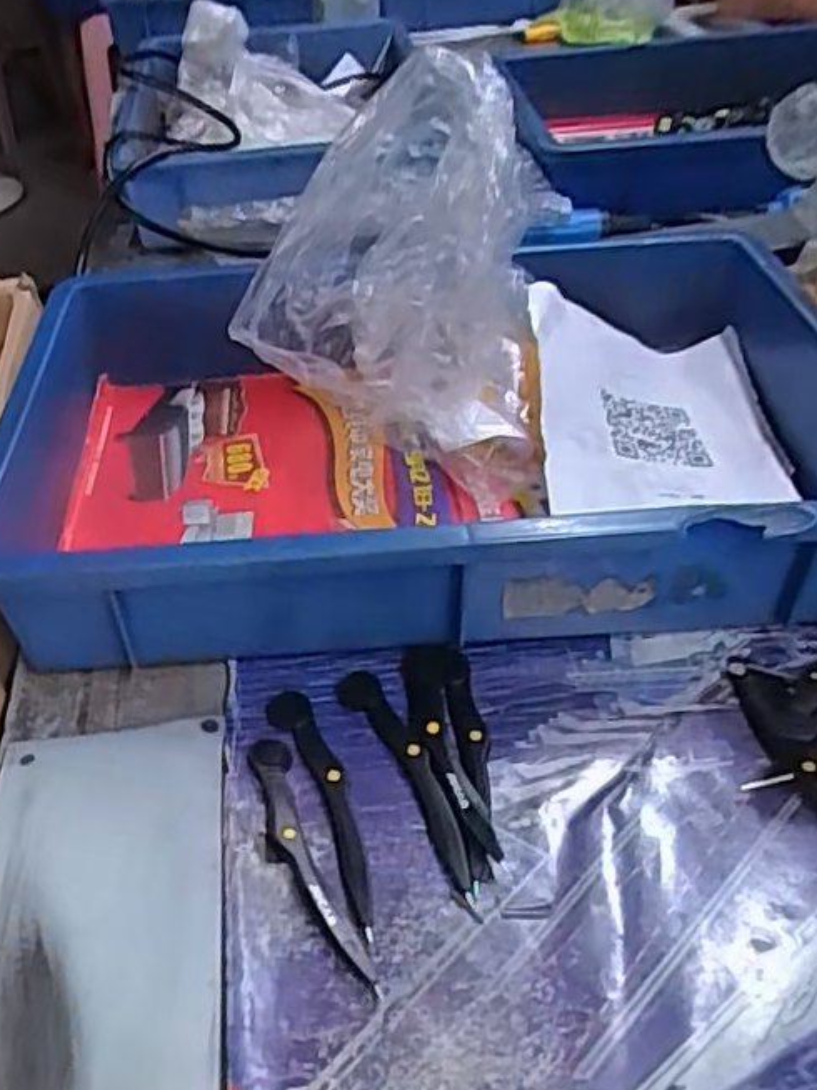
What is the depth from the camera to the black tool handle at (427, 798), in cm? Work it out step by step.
Edges: (336, 684), (474, 909)
Actual span across the line of sight ≈ 10.7 cm
Apparent span = sqrt((474 - 336)^2 + (909 - 684)^2) = 264 px
Focal length ≈ 950 px
Depth = focal length * actual span / apparent span = 950 * 10.7 / 264 = 38.5 cm
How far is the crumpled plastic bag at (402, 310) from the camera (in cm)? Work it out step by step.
Edges: (484, 57), (484, 516)
Actual span across the line of sight ≈ 25.3 cm
Apparent span = 516 - 57 = 459 px
Depth = focal length * actual span / apparent span = 950 * 25.3 / 459 = 52.4 cm
